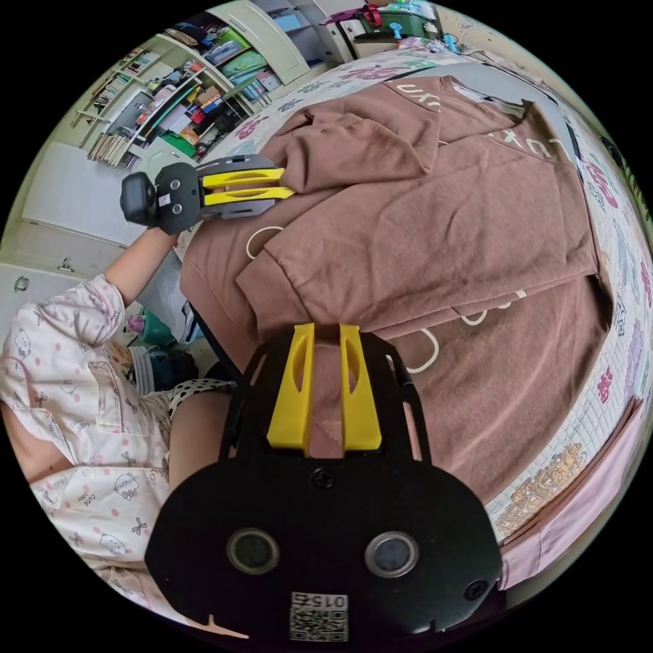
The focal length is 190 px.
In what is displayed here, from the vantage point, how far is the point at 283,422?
6.6 centimetres

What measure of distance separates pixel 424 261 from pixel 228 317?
26.9 centimetres

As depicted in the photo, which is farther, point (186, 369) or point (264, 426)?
point (186, 369)

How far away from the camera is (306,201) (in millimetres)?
230

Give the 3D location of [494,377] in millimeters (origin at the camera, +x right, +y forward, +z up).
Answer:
(155, 139, -40)

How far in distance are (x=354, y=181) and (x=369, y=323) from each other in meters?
0.183

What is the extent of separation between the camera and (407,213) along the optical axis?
17.9 cm

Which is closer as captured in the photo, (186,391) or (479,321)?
(479,321)

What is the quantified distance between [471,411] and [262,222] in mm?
354

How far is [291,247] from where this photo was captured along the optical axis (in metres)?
0.222

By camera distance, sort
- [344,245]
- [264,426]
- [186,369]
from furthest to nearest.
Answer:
[186,369], [344,245], [264,426]

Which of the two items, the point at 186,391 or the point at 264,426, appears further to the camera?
the point at 186,391

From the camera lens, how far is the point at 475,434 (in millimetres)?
145

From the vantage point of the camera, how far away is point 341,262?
20.3 cm

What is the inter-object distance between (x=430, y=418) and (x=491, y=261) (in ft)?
0.534

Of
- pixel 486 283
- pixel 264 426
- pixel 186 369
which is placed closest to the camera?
pixel 264 426

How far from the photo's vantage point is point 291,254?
0.726 feet

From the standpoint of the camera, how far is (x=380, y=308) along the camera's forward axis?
184 mm

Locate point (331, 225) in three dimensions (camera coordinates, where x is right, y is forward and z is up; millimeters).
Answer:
(4, 209, 127)

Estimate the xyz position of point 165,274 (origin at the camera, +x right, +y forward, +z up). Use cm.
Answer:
(-59.0, 54.0, 21.4)

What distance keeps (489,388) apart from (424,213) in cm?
18.8

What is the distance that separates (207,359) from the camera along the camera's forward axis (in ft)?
3.360

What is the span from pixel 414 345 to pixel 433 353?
0.78 inches
